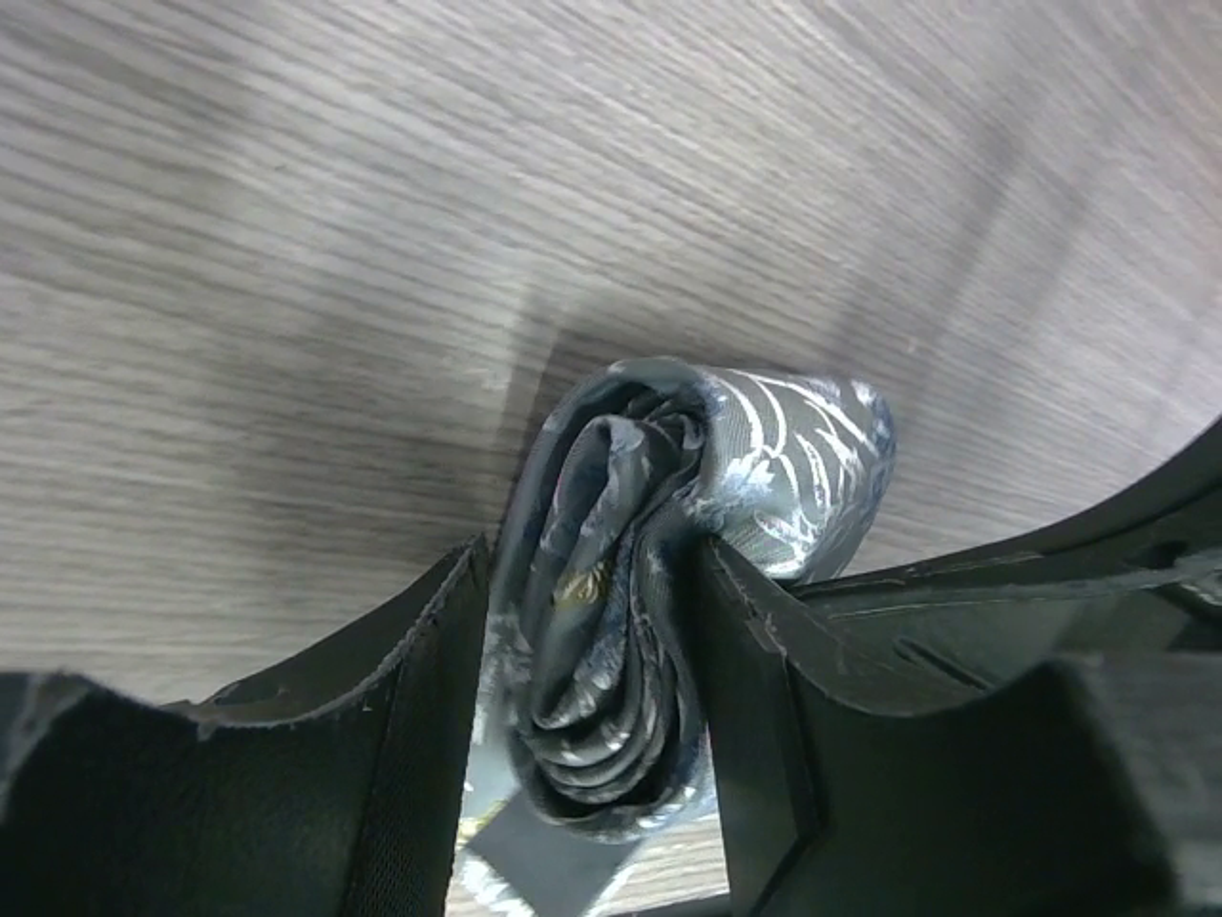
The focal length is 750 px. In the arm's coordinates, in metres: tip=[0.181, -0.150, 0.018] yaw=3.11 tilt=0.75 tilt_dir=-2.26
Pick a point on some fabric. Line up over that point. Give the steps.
Fabric: pixel (663, 453)
Spot straight below the gripper: (595, 554)
Offset right in the image ≈ 0.005 m
Offset up in the image ≈ 0.024 m
Image right, in the arm's axes = (cos(yaw), sin(yaw)) = (cos(3.11), sin(3.11)) = (-1.000, 0.032)
Image up, in the arm's axes = (-sin(yaw), cos(yaw)) = (-0.032, -1.000)
Move = offset right · image right + offset up · image up = 0.005 · (-1.000, 0.032) + 0.024 · (-0.032, -1.000) = (-0.006, -0.024) m
New position = tip + move = (0.181, -0.150) + (-0.006, -0.024) = (0.175, -0.174) m
Length of the move = √((-0.006)² + (-0.024)²) = 0.025 m
Lined up already (within 0.02 m)? 0.025 ≥ 0.02, so no
